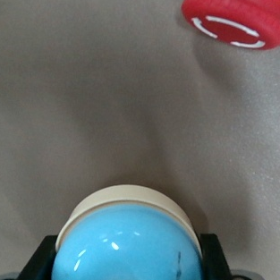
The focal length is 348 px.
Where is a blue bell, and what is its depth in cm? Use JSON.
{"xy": [128, 260], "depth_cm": 11.9}
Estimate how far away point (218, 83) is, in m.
0.145
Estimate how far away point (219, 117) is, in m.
0.147
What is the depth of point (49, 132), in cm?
15.3
